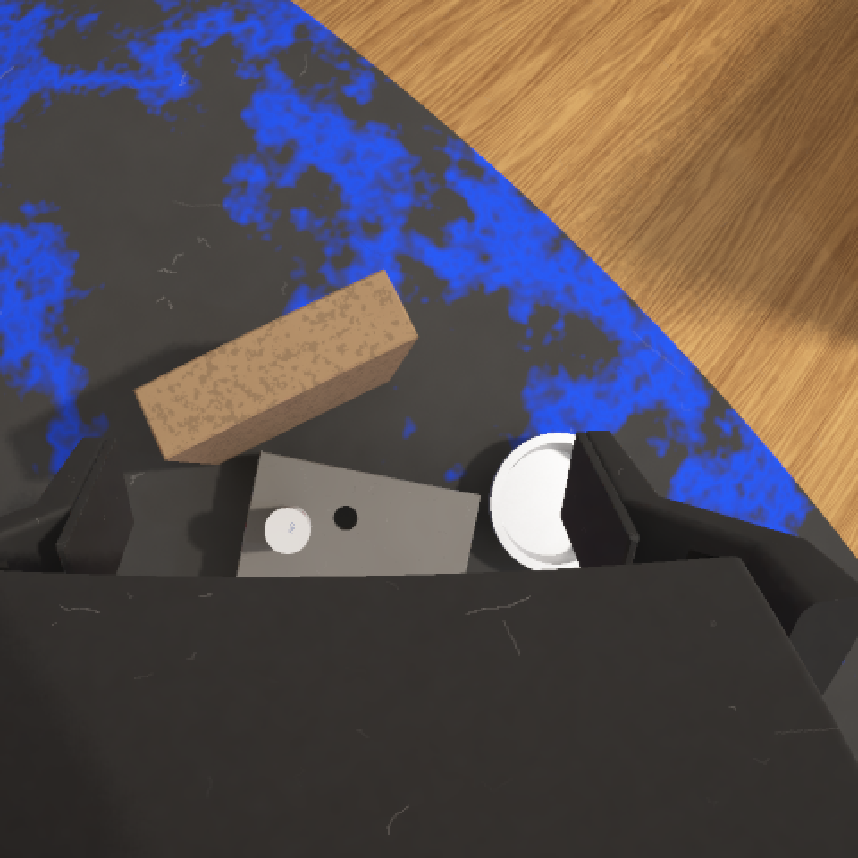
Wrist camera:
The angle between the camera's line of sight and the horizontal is 81 degrees.
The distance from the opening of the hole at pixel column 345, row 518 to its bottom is 1.5 centimeters.
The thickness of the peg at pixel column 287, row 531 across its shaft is 1.7 centimeters.
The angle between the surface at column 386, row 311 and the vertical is 90 degrees.
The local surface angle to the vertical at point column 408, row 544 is 90 degrees.
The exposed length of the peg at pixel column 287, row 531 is 2.3 centimeters.
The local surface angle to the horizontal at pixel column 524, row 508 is 0 degrees.
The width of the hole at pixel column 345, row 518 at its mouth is 1.0 centimeters.
